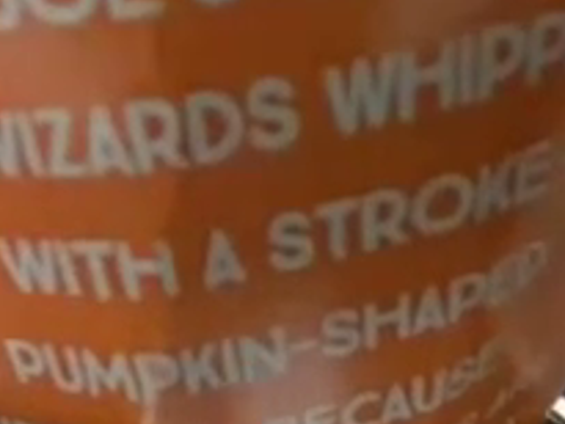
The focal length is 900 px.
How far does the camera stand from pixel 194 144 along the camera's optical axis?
43mm

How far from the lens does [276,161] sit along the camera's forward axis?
4.5cm

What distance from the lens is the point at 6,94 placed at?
4.1cm

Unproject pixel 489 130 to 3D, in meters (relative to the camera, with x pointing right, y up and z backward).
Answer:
(0.011, 0.004, -0.048)

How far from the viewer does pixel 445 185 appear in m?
0.049

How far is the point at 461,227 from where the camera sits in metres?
0.051

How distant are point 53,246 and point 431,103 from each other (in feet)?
0.068

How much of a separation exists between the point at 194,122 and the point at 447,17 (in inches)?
0.51

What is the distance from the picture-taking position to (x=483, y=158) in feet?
0.161

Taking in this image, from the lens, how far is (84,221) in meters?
0.045

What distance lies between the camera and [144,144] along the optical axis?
43mm

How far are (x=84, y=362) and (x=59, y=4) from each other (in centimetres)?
2.2

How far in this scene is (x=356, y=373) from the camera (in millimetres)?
55

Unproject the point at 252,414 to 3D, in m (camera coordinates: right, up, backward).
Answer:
(-0.002, -0.012, -0.054)

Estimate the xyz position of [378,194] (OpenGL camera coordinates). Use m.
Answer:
(0.005, 0.001, -0.048)
